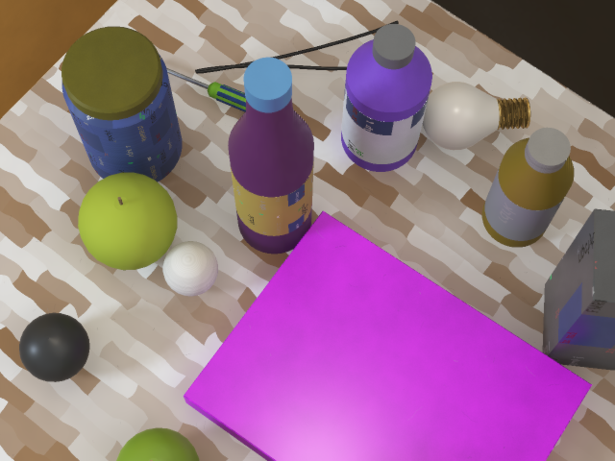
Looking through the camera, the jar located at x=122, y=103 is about 77.9 cm away.
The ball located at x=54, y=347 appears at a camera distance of 79.8 cm.
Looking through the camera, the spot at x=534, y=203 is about 79.9 cm away.
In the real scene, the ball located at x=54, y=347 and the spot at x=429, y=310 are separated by 28.1 cm, point to point.
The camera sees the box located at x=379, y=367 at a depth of 82.0 cm.
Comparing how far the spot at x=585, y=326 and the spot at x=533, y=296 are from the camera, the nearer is the spot at x=585, y=326.
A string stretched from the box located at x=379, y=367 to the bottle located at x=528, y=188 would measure 17.2 cm.
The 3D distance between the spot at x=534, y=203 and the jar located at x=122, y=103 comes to 30.6 cm.
